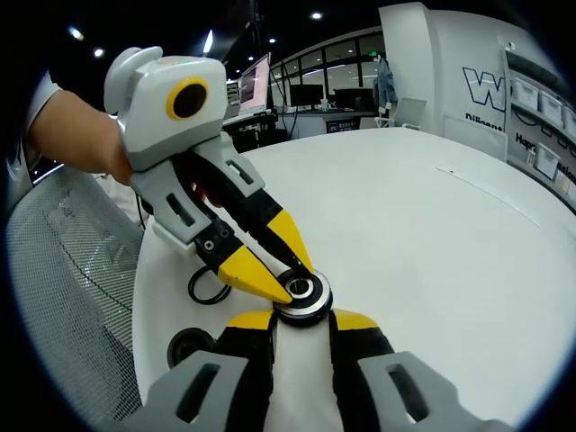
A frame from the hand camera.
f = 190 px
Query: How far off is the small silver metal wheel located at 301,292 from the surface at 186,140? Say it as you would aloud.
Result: Thirteen centimetres.
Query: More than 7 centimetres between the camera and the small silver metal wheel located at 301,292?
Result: Yes.
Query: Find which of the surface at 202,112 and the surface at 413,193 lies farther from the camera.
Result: The surface at 413,193.
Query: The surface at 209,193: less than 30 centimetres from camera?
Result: Yes.
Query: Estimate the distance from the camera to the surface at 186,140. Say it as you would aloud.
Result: Ten centimetres.
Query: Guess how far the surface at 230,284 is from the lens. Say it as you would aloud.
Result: Ten centimetres.
